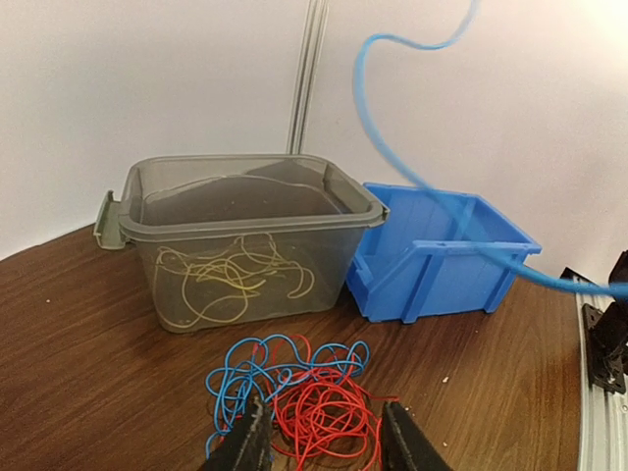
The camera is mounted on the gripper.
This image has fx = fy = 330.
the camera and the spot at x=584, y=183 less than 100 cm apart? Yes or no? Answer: Yes.
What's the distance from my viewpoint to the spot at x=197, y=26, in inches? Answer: 18.0 in.
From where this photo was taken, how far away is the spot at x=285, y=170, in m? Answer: 0.406 m.
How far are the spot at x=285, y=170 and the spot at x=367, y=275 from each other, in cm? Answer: 16.8 cm.
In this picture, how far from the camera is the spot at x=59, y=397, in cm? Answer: 20.5 cm.
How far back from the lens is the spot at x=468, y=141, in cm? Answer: 59.8 cm.
